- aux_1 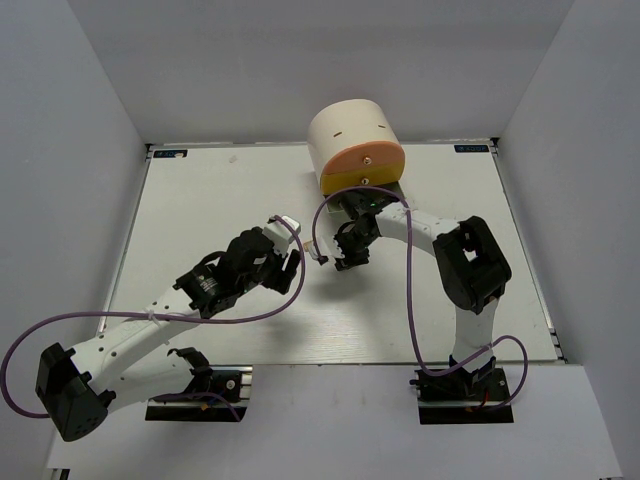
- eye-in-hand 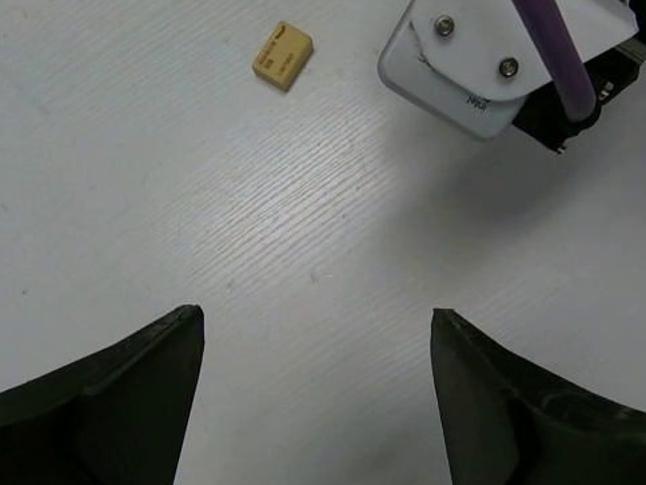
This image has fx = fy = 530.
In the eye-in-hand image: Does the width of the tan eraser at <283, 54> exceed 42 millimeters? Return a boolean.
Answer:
false
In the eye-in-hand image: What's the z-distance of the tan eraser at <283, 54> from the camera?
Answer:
300 millimeters
